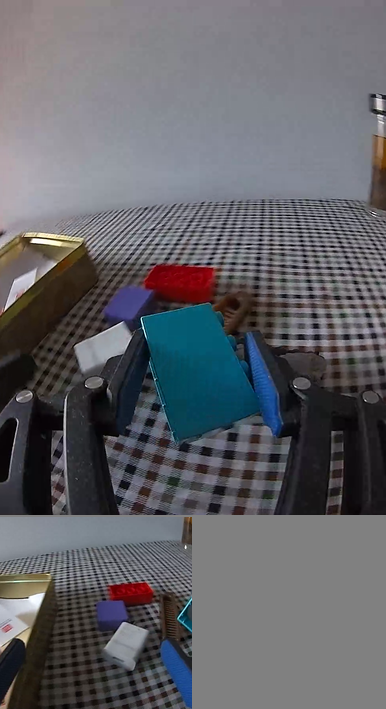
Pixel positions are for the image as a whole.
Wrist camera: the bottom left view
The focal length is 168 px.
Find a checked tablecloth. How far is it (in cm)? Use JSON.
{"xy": [98, 707], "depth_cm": 12.9}
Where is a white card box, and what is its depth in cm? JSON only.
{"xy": [3, 627], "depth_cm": 17.2}
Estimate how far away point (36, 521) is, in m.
0.403
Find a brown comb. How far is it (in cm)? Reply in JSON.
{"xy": [169, 616], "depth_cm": 20.8}
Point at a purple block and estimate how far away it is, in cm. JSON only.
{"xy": [111, 615], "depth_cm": 20.8}
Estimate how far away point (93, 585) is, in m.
0.301
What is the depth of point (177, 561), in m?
0.385
